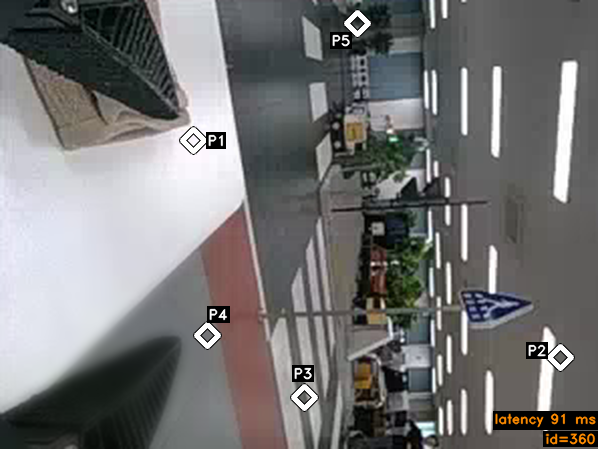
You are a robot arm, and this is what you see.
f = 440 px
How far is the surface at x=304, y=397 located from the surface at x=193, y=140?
4.74 m
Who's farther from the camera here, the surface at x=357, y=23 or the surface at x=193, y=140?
the surface at x=357, y=23
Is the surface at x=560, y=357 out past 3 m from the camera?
yes
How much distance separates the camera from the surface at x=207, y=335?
2.52 m
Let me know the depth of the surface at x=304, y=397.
4.81 m
